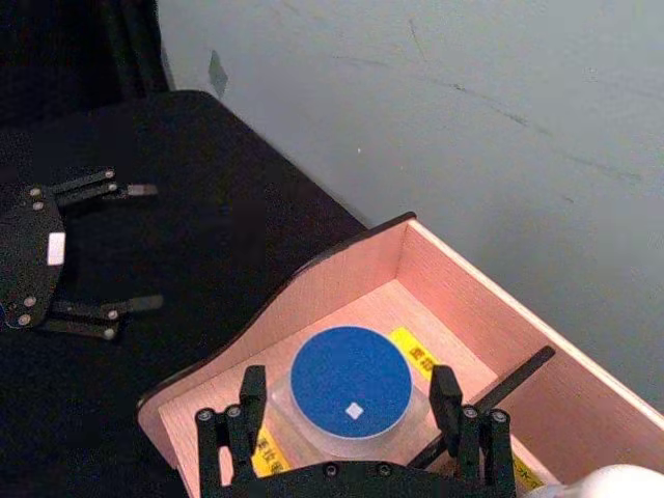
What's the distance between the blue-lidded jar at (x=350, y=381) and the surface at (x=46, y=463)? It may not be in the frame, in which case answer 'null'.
Approx. 24cm
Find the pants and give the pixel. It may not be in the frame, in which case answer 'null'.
null
